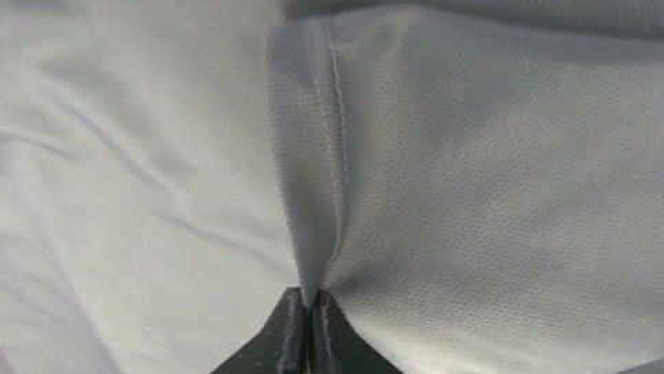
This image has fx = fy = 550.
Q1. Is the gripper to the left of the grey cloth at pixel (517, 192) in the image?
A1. Yep

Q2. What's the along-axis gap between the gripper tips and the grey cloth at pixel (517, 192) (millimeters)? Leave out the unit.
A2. 20

